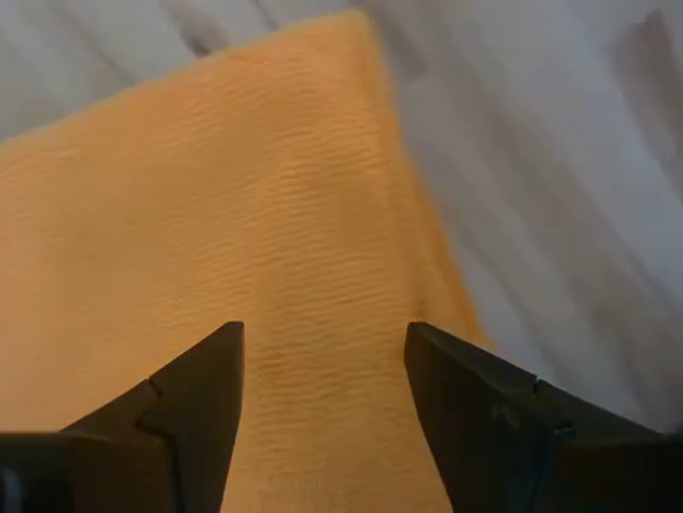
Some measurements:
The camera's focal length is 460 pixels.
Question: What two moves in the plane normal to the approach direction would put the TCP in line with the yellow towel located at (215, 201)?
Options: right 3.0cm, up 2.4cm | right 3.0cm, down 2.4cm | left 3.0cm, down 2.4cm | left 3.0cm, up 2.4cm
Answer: left 3.0cm, up 2.4cm

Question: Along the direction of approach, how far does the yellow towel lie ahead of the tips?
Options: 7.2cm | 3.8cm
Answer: 3.8cm

